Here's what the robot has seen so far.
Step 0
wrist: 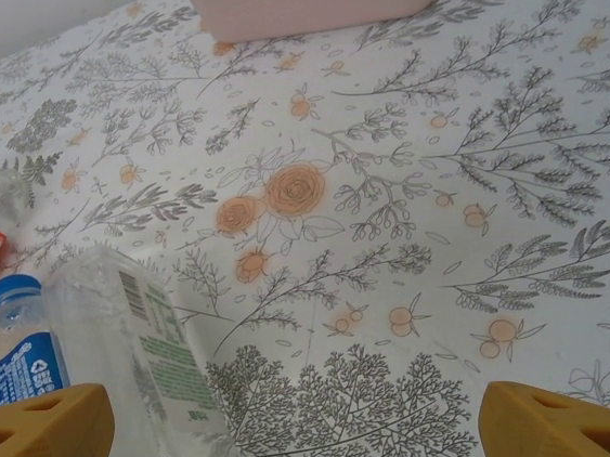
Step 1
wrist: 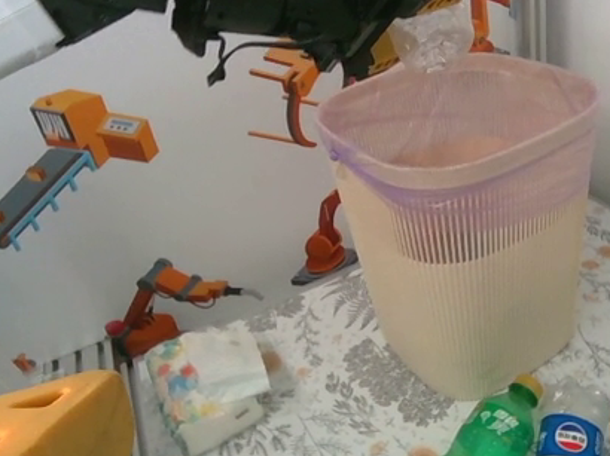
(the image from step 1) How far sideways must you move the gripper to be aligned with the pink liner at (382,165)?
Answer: right: 1cm
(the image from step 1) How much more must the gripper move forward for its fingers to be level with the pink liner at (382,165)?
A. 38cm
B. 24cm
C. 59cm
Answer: A
